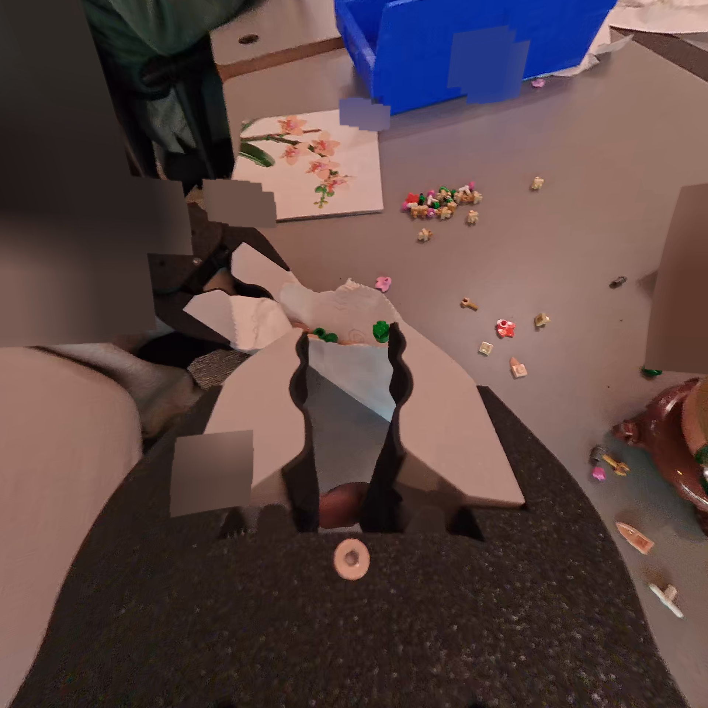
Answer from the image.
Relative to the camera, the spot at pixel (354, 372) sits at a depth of 16.6 centimetres.
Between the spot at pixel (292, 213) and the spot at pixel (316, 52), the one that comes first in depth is the spot at pixel (292, 213).
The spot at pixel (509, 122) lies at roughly 35.5 centimetres from the camera.
